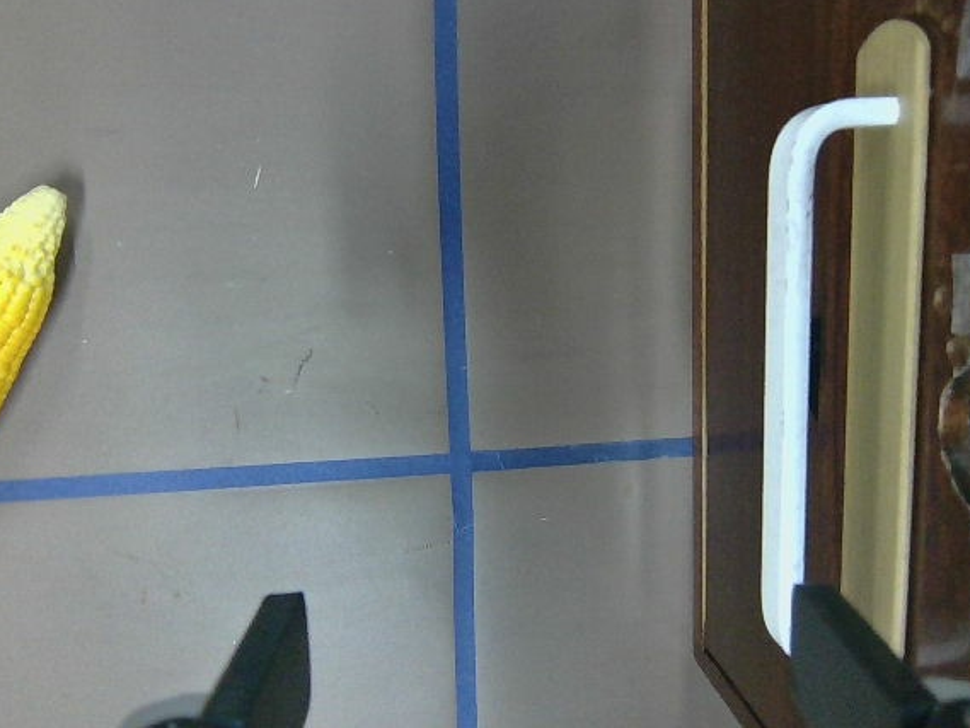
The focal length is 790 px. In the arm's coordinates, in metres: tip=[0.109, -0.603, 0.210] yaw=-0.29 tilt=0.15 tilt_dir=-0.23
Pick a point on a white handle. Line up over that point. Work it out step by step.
White handle: pixel (802, 138)
Spot straight below the gripper: (446, 399)
Error right in the image ≈ 0.083 m
Error up in the image ≈ 0.099 m
Image right, in the arm's axes = (cos(yaw), sin(yaw)) = (cos(-0.29), sin(-0.29)) = (0.958, -0.286)
Image up, in the arm's axes = (-sin(yaw), cos(yaw)) = (0.286, 0.958)
Move = error right · image right + error up · image up = 0.083 · (0.958, -0.286) + 0.099 · (0.286, 0.958) = (0.108, 0.071) m
Goal = tip + move = (0.109, -0.603) + (0.108, 0.071) = (0.217, -0.532) m
Length of the move = √(0.108² + 0.071²) = 0.129 m
Lined up already (within 0.02 m)? 0.129 ≥ 0.02, so no
